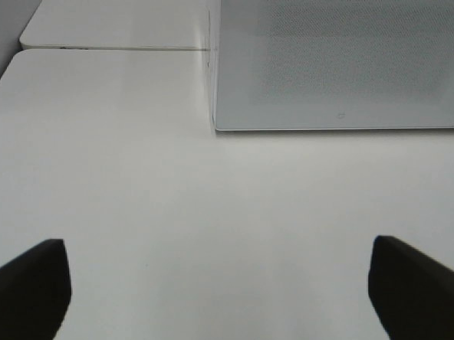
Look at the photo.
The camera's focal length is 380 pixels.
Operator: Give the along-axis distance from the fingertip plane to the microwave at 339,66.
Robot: 36.4 centimeters.
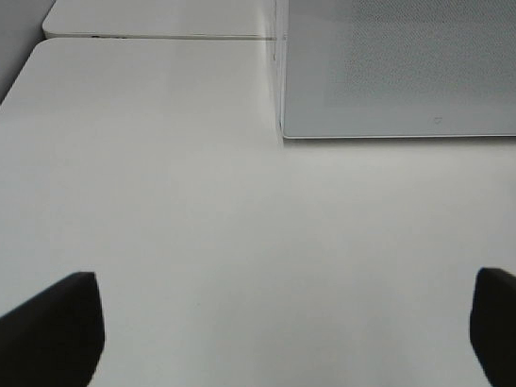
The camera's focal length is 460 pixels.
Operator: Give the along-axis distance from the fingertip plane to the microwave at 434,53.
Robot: 36.1 centimeters.
